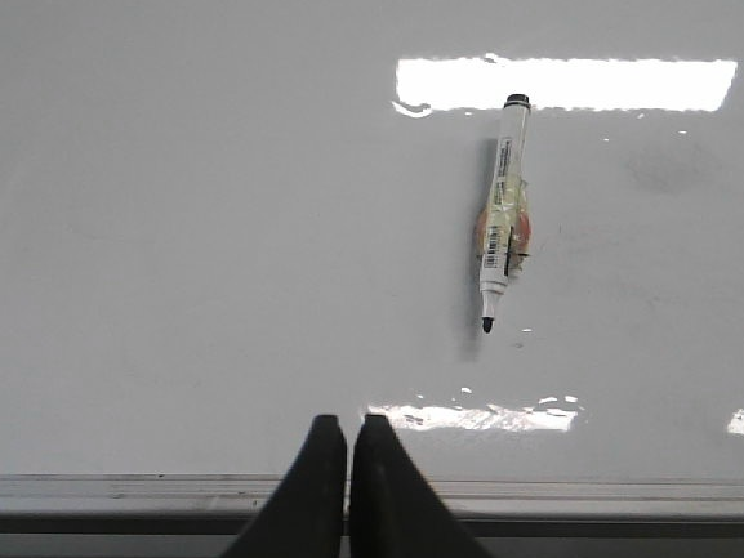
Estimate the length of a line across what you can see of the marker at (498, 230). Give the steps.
True span: about 13.2 cm
Edge pixels: (483, 327), (520, 94)
Span in pixels = sqrt((520 - 483)^2 + (327 - 94)^2) = 236 px
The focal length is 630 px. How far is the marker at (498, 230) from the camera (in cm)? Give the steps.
Distance = focal length * true span / span in pixels = 630 * 13.2 / 236 = 35.2 cm
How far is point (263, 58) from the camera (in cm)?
38.7
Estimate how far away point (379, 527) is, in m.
0.078
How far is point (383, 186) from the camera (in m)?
0.367
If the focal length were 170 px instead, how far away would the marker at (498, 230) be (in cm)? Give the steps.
Distance = focal length * true span / span in pixels = 170 * 13.2 / 236 = 9.5 cm
